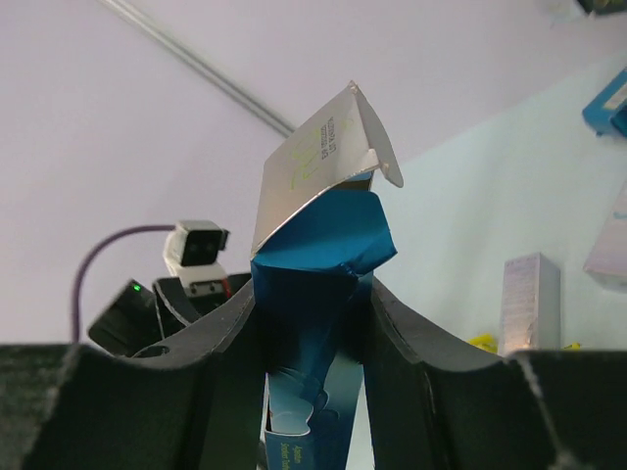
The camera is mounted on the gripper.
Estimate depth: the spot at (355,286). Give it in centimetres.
10.1 cm
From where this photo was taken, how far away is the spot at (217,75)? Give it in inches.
36.2 in
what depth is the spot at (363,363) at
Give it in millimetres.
125 mm
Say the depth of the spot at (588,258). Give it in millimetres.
361 mm
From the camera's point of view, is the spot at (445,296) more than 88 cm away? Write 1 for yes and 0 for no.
0
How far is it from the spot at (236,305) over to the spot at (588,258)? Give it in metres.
0.379 m
